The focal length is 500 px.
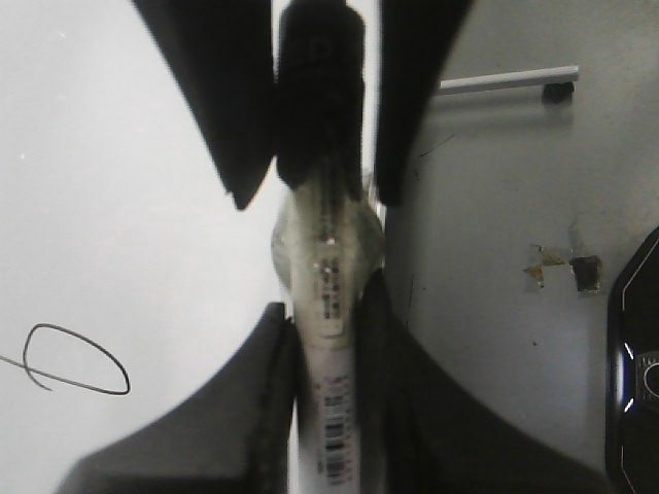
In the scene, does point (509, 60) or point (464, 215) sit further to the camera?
point (509, 60)

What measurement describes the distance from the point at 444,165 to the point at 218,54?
3.830ft

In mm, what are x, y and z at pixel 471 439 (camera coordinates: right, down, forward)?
(19, 29, 68)

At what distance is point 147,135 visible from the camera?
0.337 meters

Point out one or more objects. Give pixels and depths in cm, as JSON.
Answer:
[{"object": "metal bar", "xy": [505, 81], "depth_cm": 117.9}, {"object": "marker", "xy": [330, 413], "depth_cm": 11.1}]

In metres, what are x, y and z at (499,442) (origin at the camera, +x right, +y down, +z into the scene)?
(0.023, 0.029, 0.068)

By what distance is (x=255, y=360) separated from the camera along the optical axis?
0.092m

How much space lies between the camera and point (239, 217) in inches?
14.25

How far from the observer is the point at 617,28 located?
3.770 feet

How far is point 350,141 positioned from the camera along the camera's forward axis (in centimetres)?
10.7

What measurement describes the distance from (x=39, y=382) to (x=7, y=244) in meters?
0.080

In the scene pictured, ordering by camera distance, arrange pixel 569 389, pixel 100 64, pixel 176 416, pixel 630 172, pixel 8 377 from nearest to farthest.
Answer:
1. pixel 176 416
2. pixel 8 377
3. pixel 100 64
4. pixel 569 389
5. pixel 630 172

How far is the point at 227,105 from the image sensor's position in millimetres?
85

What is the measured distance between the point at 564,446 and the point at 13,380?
2.991ft

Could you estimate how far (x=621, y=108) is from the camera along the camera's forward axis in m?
1.084

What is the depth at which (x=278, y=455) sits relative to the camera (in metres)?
0.077

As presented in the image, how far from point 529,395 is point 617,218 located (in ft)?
1.270
